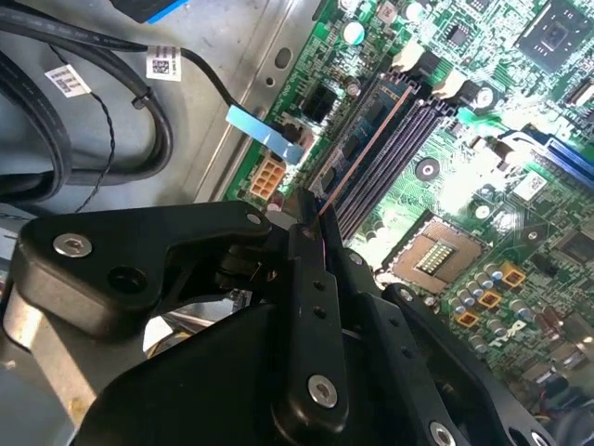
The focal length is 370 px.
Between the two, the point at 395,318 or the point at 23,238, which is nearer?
the point at 23,238

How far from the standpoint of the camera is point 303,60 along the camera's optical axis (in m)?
0.15

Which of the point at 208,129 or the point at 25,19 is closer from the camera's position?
the point at 25,19

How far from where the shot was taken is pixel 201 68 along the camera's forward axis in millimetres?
156

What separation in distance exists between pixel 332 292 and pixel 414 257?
0.12 metres

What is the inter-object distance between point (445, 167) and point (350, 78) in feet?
0.21

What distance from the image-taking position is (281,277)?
0.334 ft

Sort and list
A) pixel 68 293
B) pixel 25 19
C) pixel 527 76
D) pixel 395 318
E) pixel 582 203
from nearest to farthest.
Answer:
pixel 68 293 → pixel 395 318 → pixel 25 19 → pixel 527 76 → pixel 582 203

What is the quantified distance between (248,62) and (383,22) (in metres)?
0.06

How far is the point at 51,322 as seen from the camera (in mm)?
65

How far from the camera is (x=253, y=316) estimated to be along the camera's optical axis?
83 mm

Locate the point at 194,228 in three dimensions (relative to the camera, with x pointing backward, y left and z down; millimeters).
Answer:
(-93, 26, 1)

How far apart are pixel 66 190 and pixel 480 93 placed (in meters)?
0.21

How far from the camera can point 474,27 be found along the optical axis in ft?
0.48

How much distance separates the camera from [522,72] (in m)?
0.16

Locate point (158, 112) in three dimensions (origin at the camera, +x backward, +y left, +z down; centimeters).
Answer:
(-16.9, 6.4, -5.1)

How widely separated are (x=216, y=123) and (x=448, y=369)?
14.5 centimetres

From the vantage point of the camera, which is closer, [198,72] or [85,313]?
[85,313]

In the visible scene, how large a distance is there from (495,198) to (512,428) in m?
0.14

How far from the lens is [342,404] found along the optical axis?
6.2 cm

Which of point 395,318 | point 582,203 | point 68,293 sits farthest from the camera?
point 582,203

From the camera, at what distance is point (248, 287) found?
4.30 inches

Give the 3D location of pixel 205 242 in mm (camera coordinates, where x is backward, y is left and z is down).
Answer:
(-93, 23, 5)
